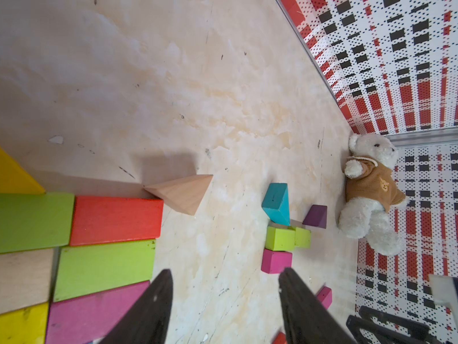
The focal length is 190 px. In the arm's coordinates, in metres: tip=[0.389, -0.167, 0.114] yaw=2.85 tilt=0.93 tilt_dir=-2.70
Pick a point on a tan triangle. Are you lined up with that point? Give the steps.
Tan triangle: pixel (183, 193)
Going straight down, the gripper lands at: (151, 246)
Offset right in the picture ~ 0.019 m
Offset up in the picture ~ 0.039 m
Picture right, in the arm's axes = (cos(yaw), sin(yaw)) = (cos(2.85), sin(2.85)) = (-0.958, 0.287)
Picture up, in the arm's axes = (-sin(yaw), cos(yaw)) = (-0.287, -0.958)
Move = offset right * picture right + offset up * picture up = 0.019 * (-0.958, 0.287) + 0.039 * (-0.287, -0.958) = (-0.029, -0.032) m
New position = tip + move = (0.389, -0.167) + (-0.029, -0.032) = (0.360, -0.199) m
Distance to move = sqrt((-0.029)**2 + (-0.032)**2) = 0.043 m
Lined up (within 0.02 m)? 0.043 >= 0.02, so no
